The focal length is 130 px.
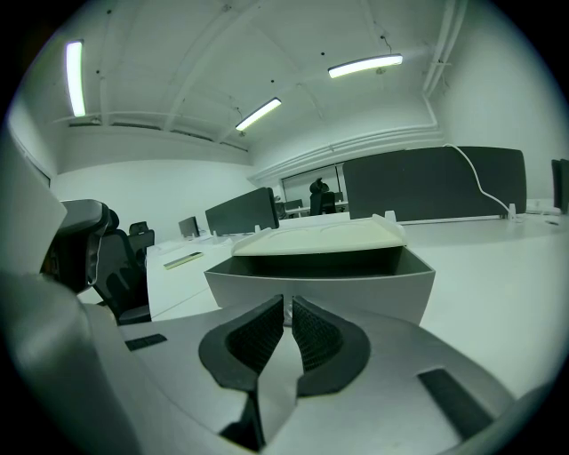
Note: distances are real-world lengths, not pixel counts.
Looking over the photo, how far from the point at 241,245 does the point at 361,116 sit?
3.662 m

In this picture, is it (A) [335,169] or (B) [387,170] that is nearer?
(B) [387,170]

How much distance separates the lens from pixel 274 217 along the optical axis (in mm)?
700

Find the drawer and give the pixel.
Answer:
(320,278)

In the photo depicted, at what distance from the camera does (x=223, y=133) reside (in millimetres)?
2886

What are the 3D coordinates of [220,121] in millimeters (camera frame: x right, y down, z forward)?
(-1674, -2731, 2648)

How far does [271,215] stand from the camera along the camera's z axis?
0.696 meters

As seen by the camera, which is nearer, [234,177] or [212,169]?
[212,169]

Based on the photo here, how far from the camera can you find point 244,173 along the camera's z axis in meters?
3.841

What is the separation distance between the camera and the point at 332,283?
114 mm

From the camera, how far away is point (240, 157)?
3.769 meters

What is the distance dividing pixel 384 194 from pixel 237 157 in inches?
169.45

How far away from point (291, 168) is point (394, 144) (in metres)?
2.614

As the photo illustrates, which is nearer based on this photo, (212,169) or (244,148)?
(212,169)

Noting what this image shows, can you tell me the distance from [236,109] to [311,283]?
149.60 inches

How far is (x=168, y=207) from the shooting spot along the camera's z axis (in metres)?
2.178

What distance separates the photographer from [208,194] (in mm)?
2901

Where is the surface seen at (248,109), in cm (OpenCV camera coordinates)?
(-91.4, -283.3, 249.2)
